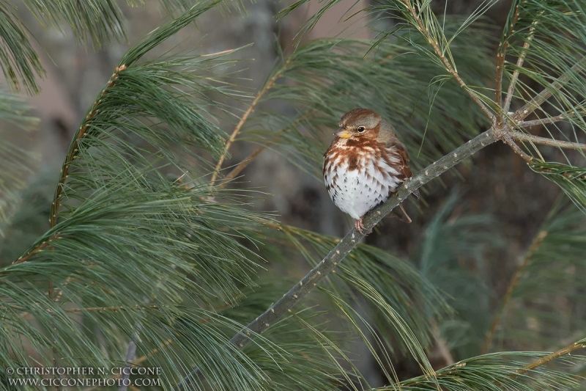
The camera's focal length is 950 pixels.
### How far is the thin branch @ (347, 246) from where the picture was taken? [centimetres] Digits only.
98.4

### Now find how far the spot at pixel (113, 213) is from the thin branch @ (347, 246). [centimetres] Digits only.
25.0

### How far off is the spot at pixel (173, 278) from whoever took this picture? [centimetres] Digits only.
90.1

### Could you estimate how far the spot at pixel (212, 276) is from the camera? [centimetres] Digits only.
98.1

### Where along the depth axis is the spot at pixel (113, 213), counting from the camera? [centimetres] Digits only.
87.9

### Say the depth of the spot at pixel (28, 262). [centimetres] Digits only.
86.8

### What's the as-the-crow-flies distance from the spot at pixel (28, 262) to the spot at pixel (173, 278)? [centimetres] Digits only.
13.4

